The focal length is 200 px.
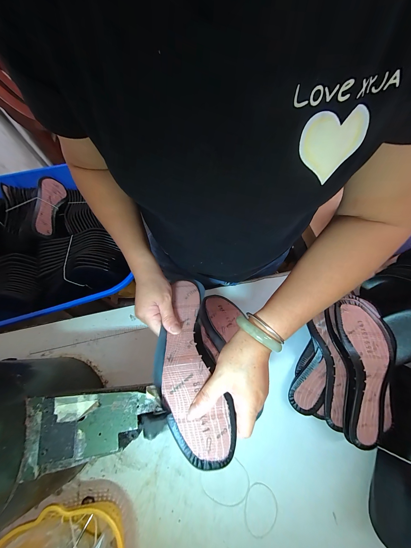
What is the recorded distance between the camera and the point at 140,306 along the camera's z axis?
29.9 cm

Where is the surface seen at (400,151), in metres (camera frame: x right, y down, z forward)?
(0.187, -0.117, 0.192)

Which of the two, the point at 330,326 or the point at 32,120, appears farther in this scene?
the point at 32,120

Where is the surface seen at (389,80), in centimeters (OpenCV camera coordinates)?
(11.4, -12.0, 12.3)

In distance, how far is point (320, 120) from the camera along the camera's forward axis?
13.7 cm

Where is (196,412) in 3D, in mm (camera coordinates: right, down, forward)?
(-11, 167, 241)

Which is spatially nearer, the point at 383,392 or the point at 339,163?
the point at 339,163

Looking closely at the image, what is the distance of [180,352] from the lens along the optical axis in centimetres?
28.8

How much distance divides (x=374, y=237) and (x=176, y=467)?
0.501 m

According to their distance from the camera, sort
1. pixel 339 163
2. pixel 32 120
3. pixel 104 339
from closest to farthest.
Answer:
pixel 339 163
pixel 104 339
pixel 32 120

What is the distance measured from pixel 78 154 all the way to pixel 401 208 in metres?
0.423

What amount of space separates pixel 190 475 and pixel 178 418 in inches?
9.20

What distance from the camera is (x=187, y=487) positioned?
1.204 feet

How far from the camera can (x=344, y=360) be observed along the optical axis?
1.195 feet

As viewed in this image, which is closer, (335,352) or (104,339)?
(335,352)

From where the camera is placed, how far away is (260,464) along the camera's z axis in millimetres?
378

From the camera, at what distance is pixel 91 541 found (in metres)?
0.328

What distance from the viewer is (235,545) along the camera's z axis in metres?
0.339

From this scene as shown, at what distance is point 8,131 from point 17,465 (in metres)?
1.453

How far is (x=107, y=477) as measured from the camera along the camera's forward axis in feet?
1.228

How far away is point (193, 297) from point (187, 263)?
0.457ft

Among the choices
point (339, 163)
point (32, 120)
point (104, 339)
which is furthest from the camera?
point (32, 120)

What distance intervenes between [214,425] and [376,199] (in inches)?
12.70
